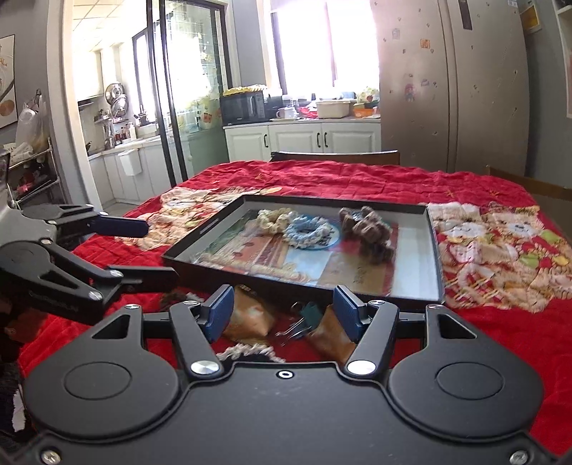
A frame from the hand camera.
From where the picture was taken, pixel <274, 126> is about 200.2 centimetres away.
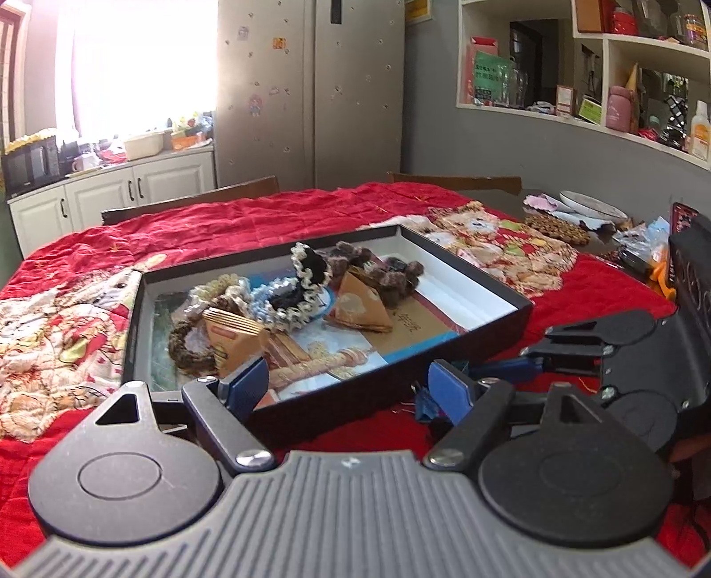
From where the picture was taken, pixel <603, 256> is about 48.3 centimetres away.
